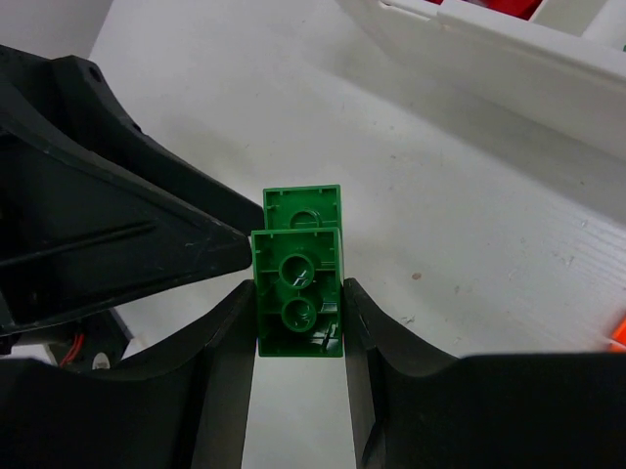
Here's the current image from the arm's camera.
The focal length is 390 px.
**For my depth test, please say which of the green brick at pixel 298,293 and the surface at 539,99 is the farther object. Format: JSON**
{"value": "surface at 539,99"}

**How far back from the lens is the surface at 321,319, in millimeters? Roughly is fine. Format: JSON**
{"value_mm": 142}

**Given 800 millimeters, is the surface at 145,89 nearer the camera than that? Format: JSON**
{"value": true}

**Please report the distance between the lens and the surface at 493,344. Measure in millimeters. Roughly is fine. Format: JSON**
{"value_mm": 204}

**From the surface at 321,319, how far is the surface at 340,383, in millimeters? Roughly is fine. Format: JSON**
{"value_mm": 126}

**Depth of the surface at 340,383 from the viewer, in millimeters? Roughly is fine. Format: JSON**
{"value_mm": 249}

